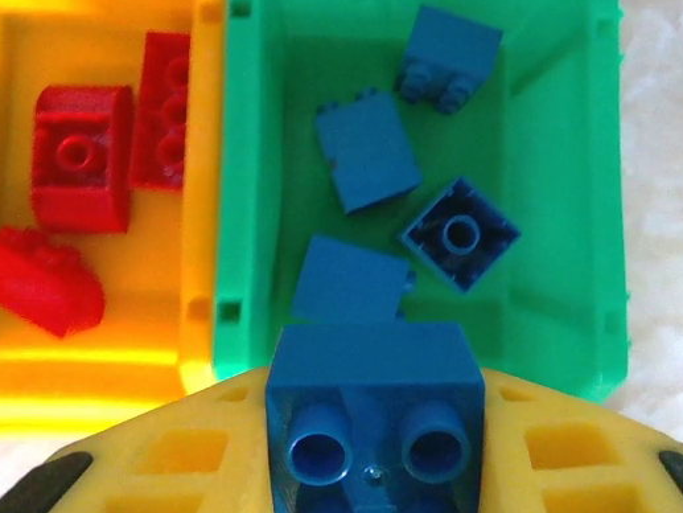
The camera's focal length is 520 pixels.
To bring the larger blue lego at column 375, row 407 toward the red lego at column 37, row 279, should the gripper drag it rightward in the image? no
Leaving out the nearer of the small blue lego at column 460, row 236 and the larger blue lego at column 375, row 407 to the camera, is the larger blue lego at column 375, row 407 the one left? no
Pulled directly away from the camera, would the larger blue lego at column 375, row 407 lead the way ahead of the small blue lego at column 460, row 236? no
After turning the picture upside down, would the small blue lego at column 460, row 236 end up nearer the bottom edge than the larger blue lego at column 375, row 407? yes
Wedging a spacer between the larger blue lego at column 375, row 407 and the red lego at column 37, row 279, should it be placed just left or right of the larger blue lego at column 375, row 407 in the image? left
